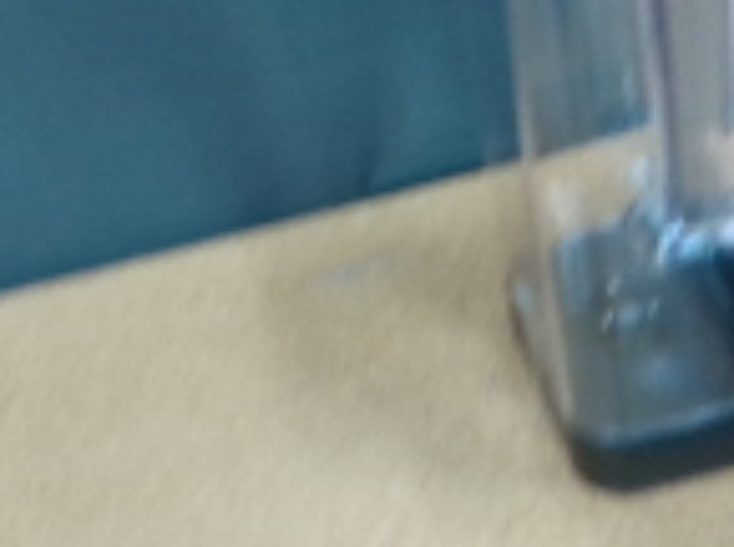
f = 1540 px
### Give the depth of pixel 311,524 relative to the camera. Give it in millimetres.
The distance from the camera to pixel 311,524 is 575 millimetres.

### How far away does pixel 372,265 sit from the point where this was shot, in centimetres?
Seen from the camera, pixel 372,265 lies at a depth of 68.3 centimetres.

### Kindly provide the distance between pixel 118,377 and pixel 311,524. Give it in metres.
The segment joining pixel 118,377 and pixel 311,524 has a length of 0.125 metres.

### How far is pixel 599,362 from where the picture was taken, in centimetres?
In this image, the depth of pixel 599,362 is roughly 53.3 centimetres.

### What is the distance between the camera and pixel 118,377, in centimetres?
In this image, the depth of pixel 118,377 is roughly 65.4 centimetres.

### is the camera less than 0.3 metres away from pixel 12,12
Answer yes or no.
No

